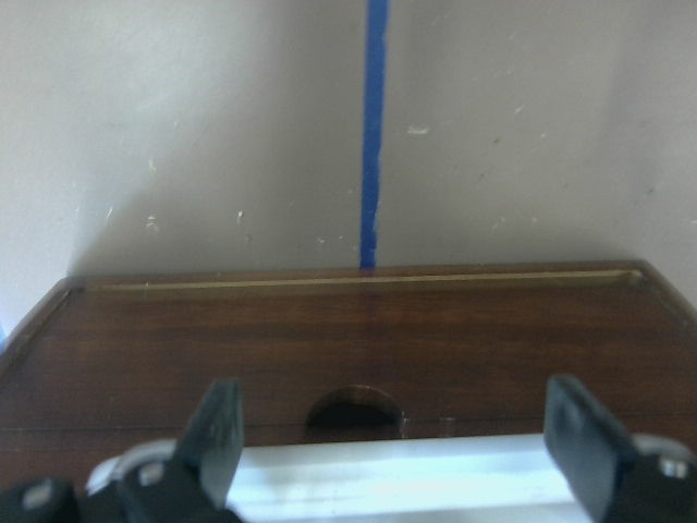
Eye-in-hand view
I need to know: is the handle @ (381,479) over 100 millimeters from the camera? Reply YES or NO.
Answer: YES
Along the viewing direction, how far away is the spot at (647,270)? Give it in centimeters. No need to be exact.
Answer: 30 centimeters
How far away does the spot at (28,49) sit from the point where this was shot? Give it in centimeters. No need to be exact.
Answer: 24 centimeters
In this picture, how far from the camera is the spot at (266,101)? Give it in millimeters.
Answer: 255 millimeters
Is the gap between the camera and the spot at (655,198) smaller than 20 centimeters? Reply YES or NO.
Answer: NO
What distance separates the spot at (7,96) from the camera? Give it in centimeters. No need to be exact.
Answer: 25 centimeters
